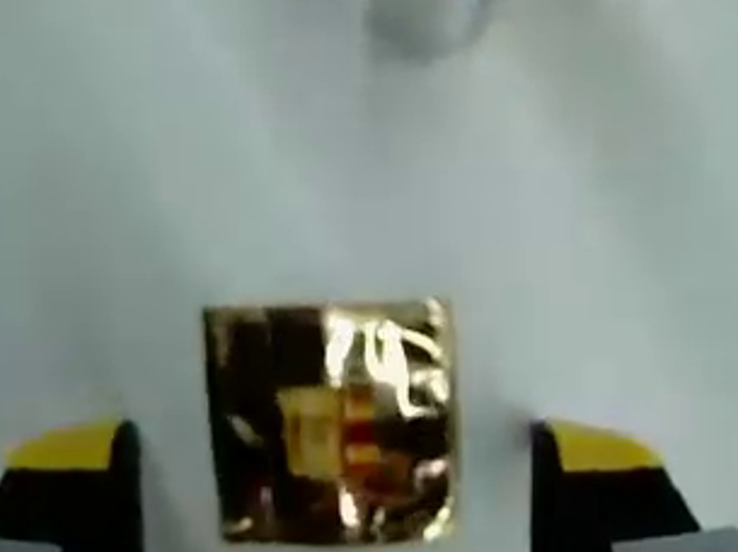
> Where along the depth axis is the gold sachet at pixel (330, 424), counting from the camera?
128mm
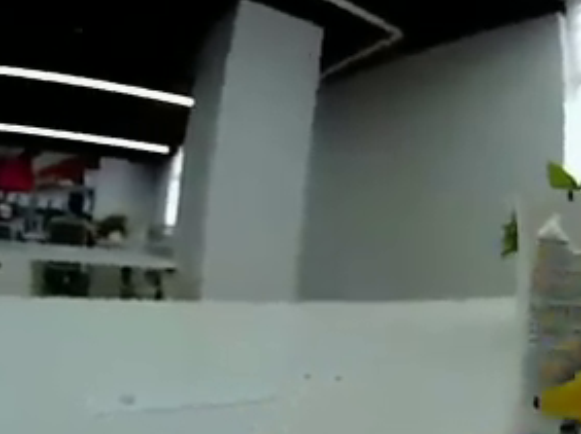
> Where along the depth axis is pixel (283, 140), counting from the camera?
3092mm
